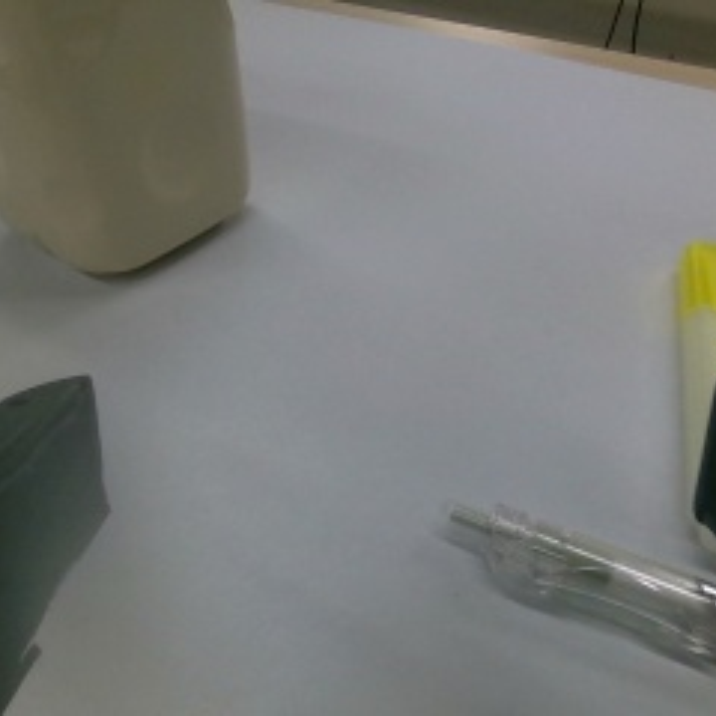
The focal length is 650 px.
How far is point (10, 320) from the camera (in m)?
0.22
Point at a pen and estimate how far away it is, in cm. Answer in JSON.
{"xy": [553, 565], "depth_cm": 14.2}
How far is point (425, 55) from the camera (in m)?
0.40
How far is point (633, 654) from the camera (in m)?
0.13
